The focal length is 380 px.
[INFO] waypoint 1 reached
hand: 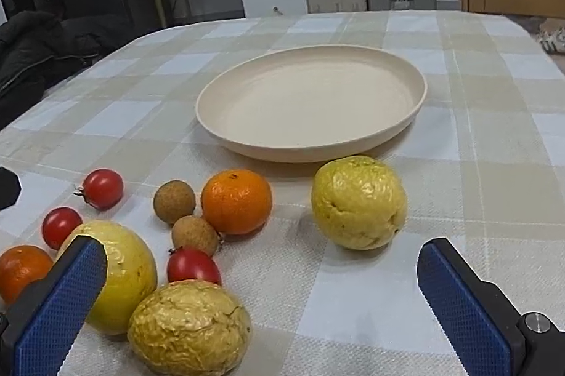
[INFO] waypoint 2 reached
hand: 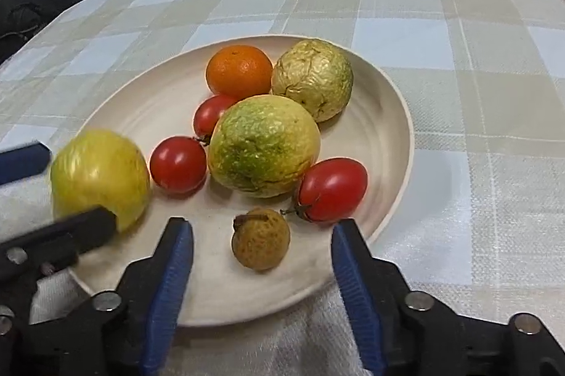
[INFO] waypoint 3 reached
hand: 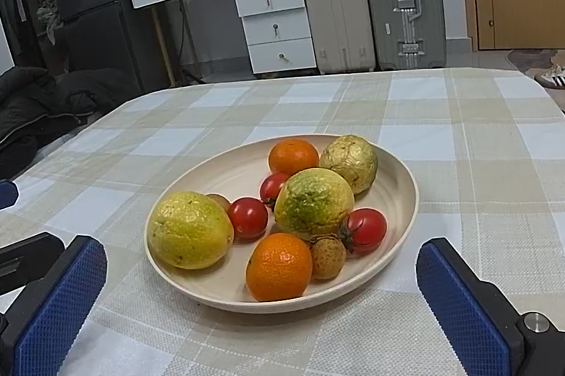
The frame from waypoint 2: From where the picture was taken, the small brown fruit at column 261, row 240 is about 14.3 cm away.
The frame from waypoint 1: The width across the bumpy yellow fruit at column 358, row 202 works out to 4.6 cm.
